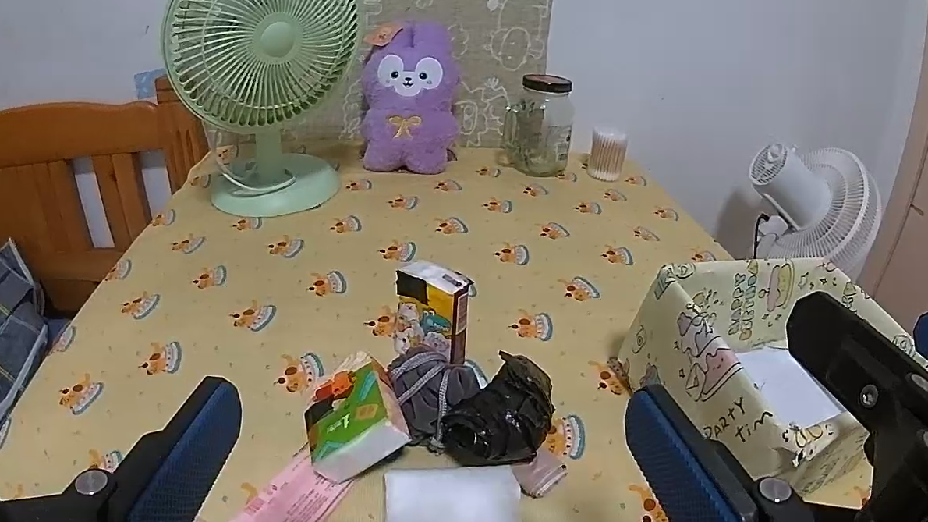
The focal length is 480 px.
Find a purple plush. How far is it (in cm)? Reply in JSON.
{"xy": [411, 75], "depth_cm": 63.3}
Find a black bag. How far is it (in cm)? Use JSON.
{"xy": [502, 424], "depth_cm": 24.4}
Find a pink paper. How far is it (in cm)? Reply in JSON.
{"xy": [285, 512], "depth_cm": 22.3}
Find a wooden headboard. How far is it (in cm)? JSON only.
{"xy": [34, 198], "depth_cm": 70.6}
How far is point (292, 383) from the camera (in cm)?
32.3
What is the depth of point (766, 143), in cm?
80.0
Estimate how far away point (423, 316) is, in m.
0.323
